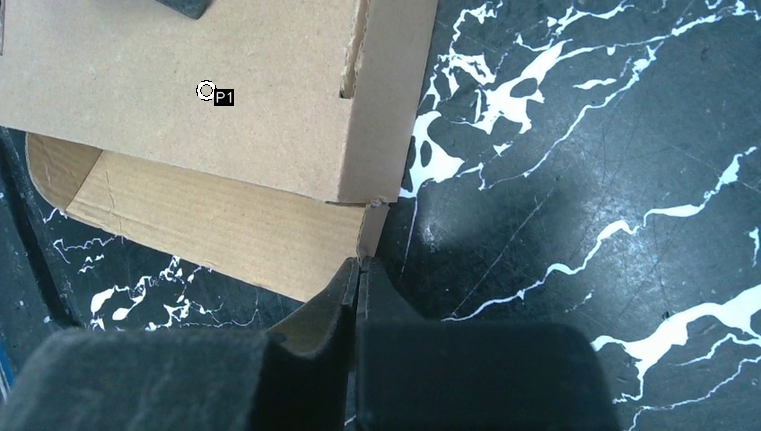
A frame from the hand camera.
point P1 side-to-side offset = Left by 5.1cm
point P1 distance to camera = 13.2cm
